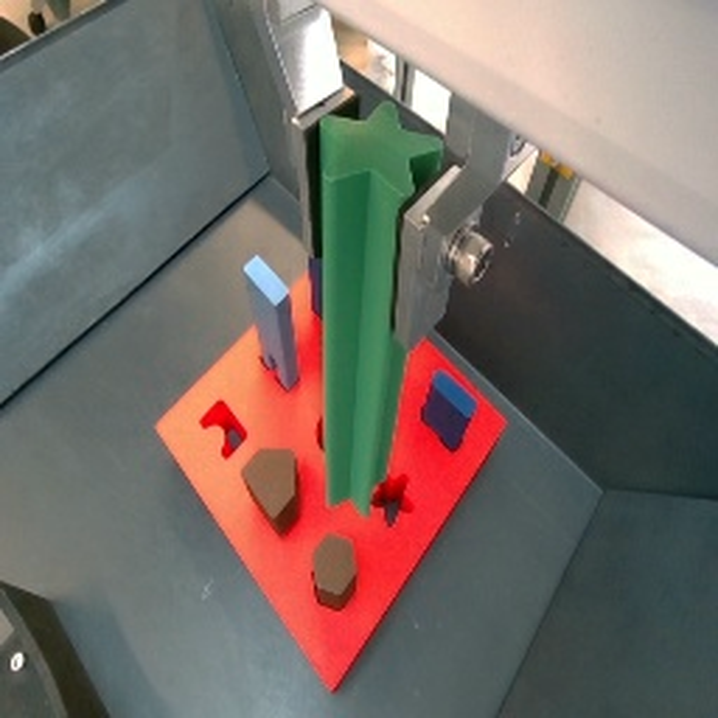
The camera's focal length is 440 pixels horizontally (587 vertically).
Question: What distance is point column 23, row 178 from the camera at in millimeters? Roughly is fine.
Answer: 457 mm

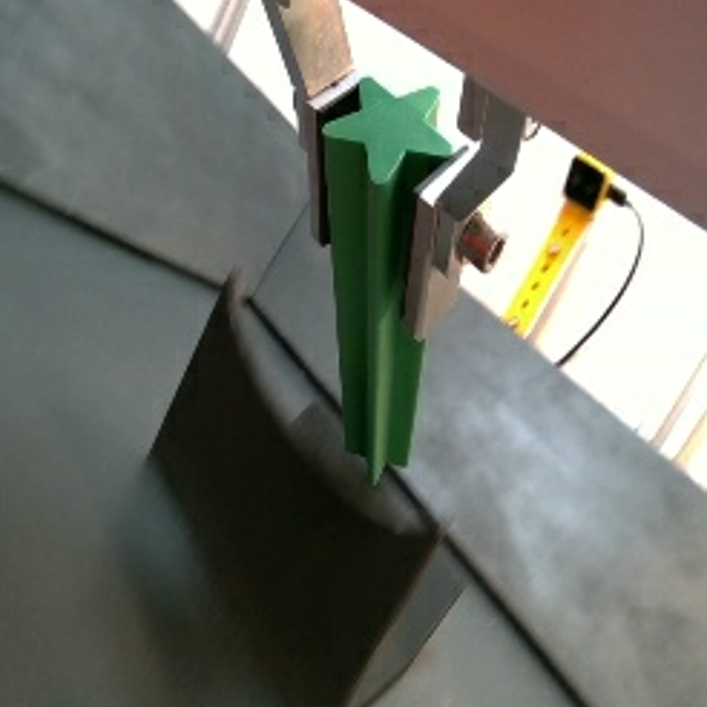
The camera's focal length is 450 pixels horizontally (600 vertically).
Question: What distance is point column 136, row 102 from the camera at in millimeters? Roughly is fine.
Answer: 391 mm

